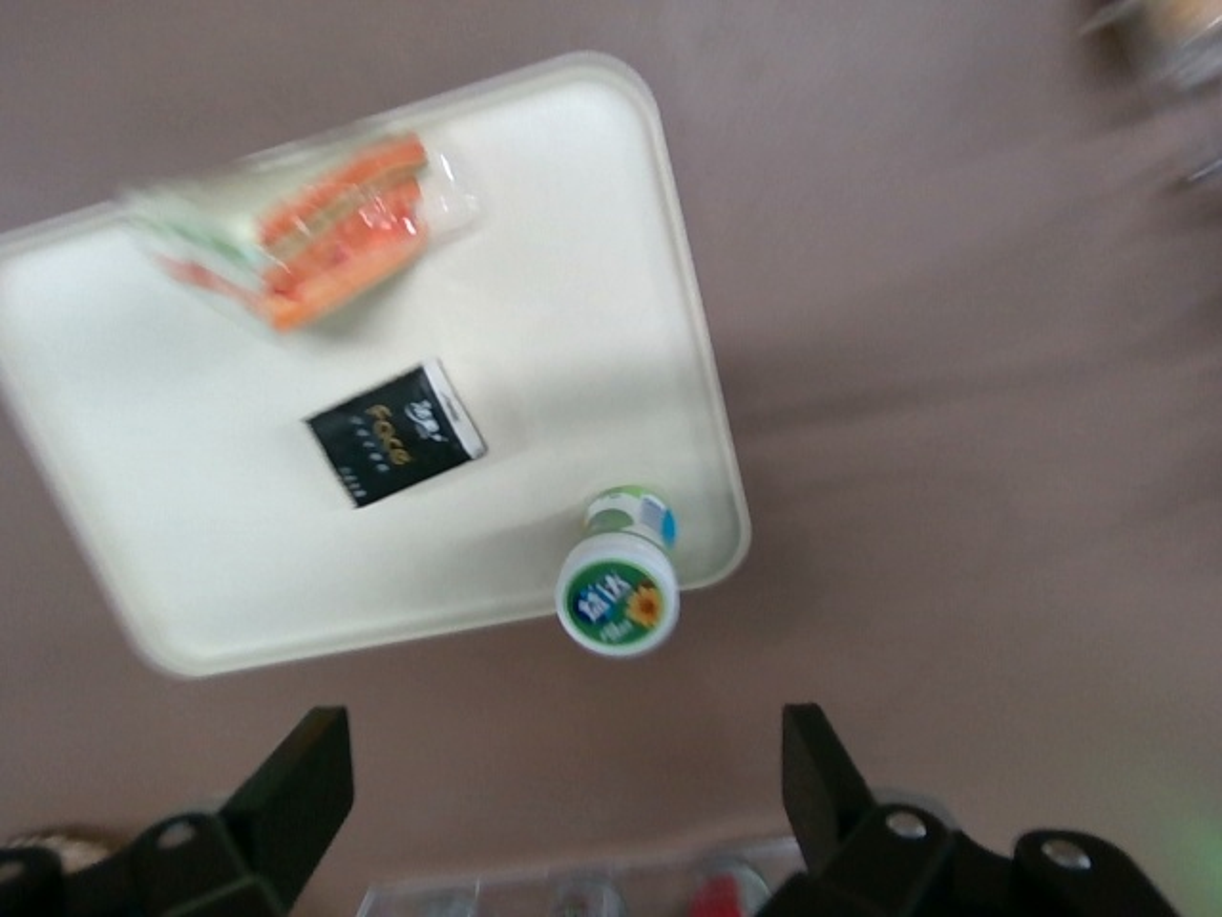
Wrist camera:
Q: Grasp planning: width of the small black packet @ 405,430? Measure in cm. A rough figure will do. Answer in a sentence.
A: That'd be about 5 centimetres.
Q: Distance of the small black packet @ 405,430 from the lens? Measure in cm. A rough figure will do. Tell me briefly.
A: About 37 centimetres.
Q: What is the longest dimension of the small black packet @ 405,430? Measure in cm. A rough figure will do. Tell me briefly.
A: Maybe 7 centimetres.
